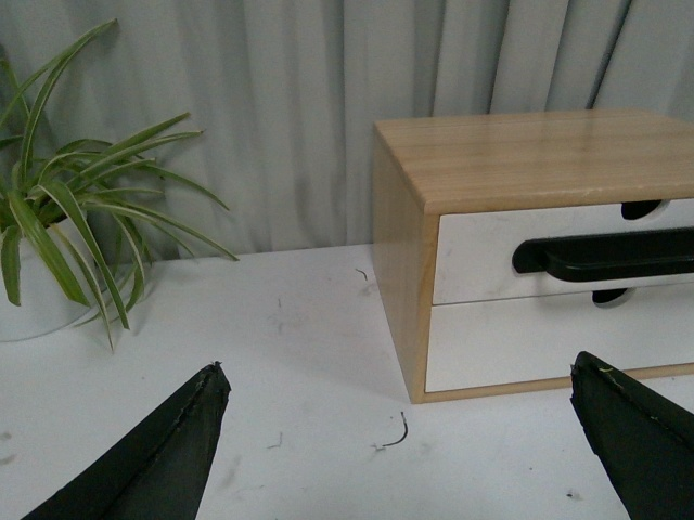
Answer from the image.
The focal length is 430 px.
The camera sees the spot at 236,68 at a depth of 52.6 cm.
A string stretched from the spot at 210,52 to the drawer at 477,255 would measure 40.3 cm.
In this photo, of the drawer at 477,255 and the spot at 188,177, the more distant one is the spot at 188,177.
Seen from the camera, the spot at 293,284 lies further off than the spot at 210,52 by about 8.9 cm.
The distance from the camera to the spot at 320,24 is 50.7 cm.
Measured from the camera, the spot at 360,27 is 50.9 cm away.
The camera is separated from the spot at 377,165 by 52.9 cm.
